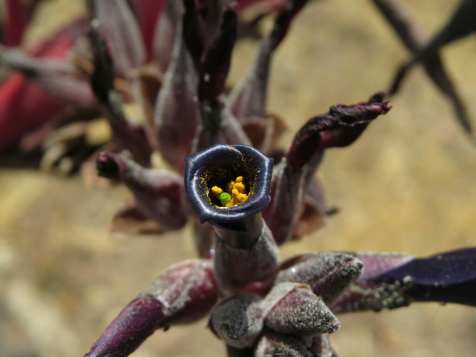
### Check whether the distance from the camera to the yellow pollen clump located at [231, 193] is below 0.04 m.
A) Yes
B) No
B) No

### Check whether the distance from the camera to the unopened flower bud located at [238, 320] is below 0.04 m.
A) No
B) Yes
A) No

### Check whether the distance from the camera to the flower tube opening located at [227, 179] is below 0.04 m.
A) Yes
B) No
B) No

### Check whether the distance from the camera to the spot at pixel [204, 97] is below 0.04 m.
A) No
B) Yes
A) No

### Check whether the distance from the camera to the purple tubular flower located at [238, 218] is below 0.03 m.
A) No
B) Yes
A) No

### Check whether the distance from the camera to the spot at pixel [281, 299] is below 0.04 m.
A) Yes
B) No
B) No

